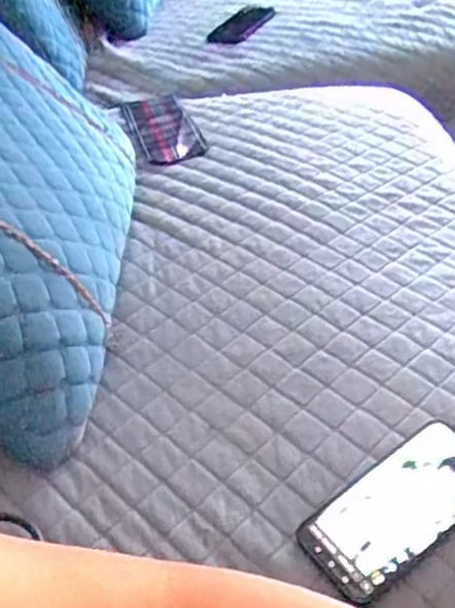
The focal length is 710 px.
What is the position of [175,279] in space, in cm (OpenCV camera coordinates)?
(-5.6, -2.6, 76.7)

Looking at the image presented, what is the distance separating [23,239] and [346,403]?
0.32m

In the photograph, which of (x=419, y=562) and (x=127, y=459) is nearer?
(x=419, y=562)

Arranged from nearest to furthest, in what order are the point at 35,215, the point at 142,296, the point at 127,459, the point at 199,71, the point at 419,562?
the point at 419,562 < the point at 127,459 < the point at 35,215 < the point at 142,296 < the point at 199,71

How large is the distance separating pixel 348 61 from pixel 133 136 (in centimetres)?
46.6

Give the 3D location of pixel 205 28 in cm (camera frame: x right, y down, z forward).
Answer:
(-4.3, -54.4, 144.5)

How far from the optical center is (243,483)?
0.56 m

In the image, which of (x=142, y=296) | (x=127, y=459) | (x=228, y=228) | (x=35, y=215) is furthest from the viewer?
(x=228, y=228)

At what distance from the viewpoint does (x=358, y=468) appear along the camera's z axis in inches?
22.12

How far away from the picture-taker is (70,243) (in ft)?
2.22

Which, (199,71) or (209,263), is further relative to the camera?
(199,71)

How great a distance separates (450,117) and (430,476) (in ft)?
3.28

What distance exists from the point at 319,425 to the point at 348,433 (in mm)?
25

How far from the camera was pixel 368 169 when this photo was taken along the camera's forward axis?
94.3 centimetres

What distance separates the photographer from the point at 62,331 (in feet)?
2.00

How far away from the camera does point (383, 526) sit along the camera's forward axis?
52.1 cm

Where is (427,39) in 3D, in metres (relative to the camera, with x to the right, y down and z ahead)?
(0.381, -0.500, 1.383)

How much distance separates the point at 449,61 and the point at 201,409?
101.6 centimetres

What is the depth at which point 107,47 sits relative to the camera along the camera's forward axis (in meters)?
1.33

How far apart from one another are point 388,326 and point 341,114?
516 mm

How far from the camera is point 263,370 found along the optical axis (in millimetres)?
654

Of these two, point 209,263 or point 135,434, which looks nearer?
point 135,434

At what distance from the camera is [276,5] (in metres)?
1.57
